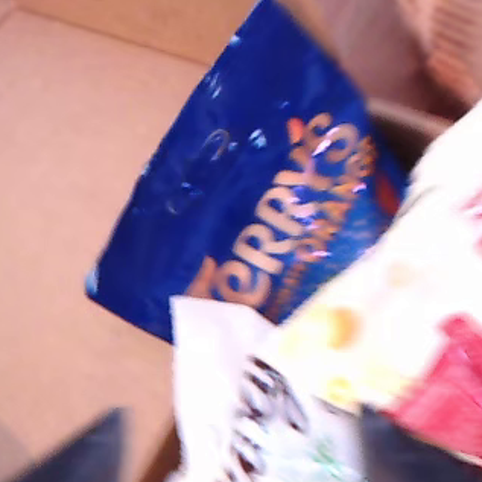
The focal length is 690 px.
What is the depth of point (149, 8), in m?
0.282
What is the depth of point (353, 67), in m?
0.333
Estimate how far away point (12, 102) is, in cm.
31.5
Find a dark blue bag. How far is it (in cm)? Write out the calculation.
Pixel: (271, 183)
Endpoints: (160, 336), (347, 80)
Span in the image = √((347 − 160)² + (336 − 80)²) = 317 px
True span ≈ 10.4 cm
Distance from the camera = focal length × true span / span in the image = 690 × 10.4 / 317 = 22.6 cm
